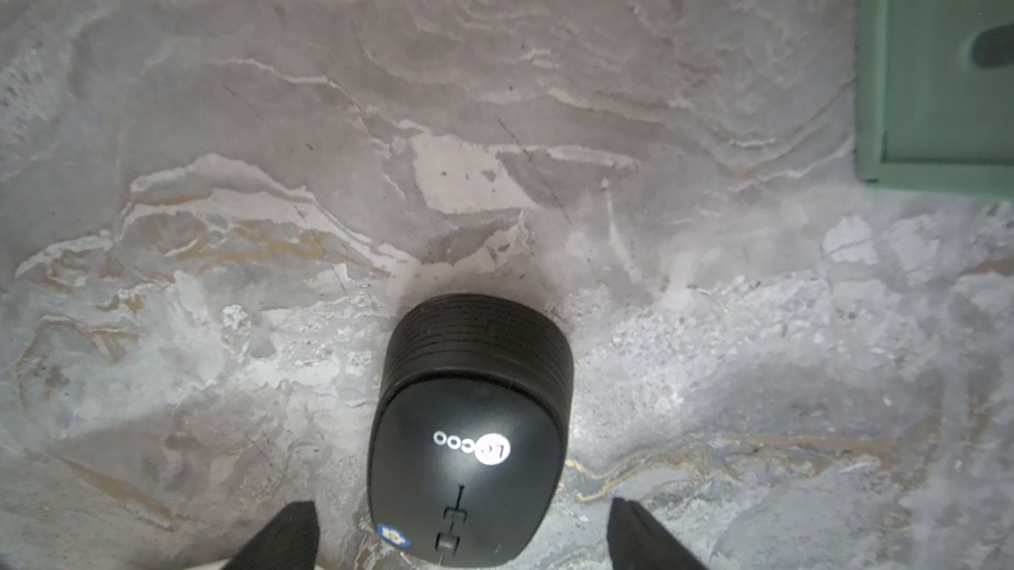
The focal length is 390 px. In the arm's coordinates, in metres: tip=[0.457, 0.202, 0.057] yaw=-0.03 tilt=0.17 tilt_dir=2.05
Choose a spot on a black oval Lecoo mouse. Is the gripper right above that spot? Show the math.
Black oval Lecoo mouse: pixel (467, 440)
Going straight down, the gripper lands at: (472, 481)
Error right in the picture ≈ -0.001 m
Error up in the picture ≈ 0.013 m
Picture right, in the arm's axes = (cos(yaw), sin(yaw)) = (cos(-0.03), sin(-0.03)) = (1.000, -0.030)
Picture up, in the arm's axes = (-sin(yaw), cos(yaw)) = (0.030, 1.000)
Move = error right · picture right + error up · picture up = -0.001 · (1.000, -0.030) + 0.013 · (0.030, 1.000) = (-0.001, 0.013) m
New position = tip + move = (0.457, 0.202) + (-0.001, 0.013) = (0.456, 0.215) m
Distance to move = √((-0.001)² + 0.013²) = 0.013 m
Lined up (within 0.02 m)? 0.013 < 0.02, so yes
